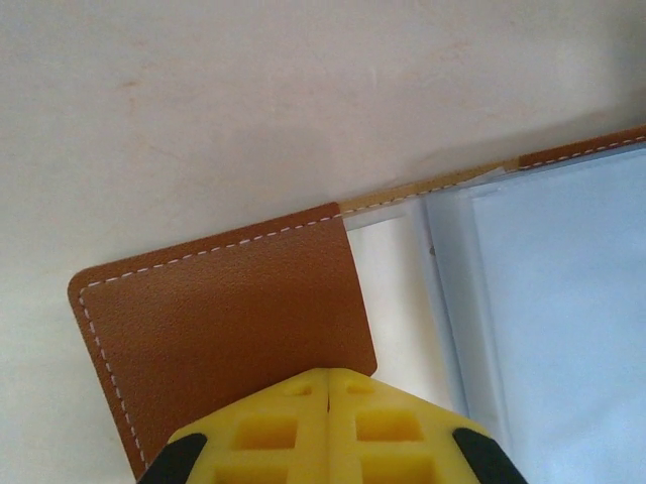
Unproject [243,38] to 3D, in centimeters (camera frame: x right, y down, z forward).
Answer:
(-1.7, -4.2, 8.2)

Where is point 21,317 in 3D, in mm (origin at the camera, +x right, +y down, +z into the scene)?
(-65, 16, 84)

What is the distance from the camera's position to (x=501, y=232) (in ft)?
0.302

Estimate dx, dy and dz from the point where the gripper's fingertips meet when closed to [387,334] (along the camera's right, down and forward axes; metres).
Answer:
(0.014, -0.012, 0.004)

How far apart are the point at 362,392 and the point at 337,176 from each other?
46 mm

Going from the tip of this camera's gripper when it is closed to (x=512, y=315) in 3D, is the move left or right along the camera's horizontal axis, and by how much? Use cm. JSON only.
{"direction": "right", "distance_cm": 4.4}

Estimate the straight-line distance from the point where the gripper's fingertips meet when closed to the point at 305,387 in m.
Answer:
0.014

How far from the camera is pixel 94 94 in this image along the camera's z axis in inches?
3.13

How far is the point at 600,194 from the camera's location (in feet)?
0.310

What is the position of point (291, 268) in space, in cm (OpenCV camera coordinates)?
(-0.7, 0.6, 9.0)

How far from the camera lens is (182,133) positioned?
3.28 inches

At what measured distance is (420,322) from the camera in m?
0.098

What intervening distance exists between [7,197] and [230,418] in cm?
6.4

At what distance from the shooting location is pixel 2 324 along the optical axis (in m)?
0.084

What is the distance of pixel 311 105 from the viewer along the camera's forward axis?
86 millimetres

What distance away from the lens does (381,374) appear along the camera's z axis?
0.099 m

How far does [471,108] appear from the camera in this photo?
92 mm

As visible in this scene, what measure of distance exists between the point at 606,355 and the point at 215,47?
120 mm

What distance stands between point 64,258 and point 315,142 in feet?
0.195

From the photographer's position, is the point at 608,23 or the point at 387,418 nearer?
the point at 387,418

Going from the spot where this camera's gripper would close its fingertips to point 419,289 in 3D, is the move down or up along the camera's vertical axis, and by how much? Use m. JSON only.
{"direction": "up", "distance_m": 0.023}

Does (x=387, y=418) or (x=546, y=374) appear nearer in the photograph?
(x=387, y=418)

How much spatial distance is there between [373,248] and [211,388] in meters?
0.050
